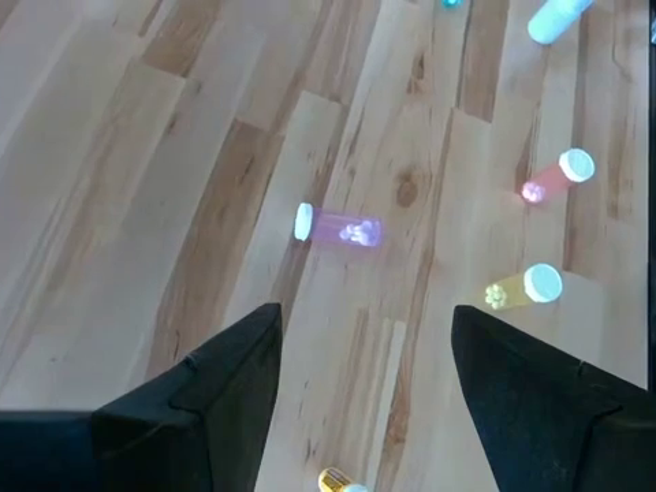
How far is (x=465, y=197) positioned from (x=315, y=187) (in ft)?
0.441

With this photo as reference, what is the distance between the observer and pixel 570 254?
0.396 meters

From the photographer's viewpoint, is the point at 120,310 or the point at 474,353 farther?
the point at 120,310

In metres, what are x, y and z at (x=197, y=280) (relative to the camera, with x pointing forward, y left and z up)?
(0.313, 0.092, -0.025)

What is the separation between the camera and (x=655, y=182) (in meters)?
0.447

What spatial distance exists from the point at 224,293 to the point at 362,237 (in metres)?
0.111

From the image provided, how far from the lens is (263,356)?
83mm

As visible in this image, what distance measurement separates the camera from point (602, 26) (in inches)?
19.66

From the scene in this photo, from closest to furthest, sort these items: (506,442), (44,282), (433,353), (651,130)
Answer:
(506,442), (44,282), (433,353), (651,130)

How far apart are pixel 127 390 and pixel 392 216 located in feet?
0.757

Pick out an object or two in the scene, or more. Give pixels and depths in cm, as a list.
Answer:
- pink bottle [339,227]: 34.6 cm

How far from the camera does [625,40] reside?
1.649 ft

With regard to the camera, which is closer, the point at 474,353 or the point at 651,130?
the point at 474,353

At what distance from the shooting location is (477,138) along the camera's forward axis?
408mm

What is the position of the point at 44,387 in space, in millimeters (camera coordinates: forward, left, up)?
(273, 175, -88)

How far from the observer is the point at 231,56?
371 mm

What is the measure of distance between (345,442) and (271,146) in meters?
0.229

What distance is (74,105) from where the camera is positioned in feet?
1.074
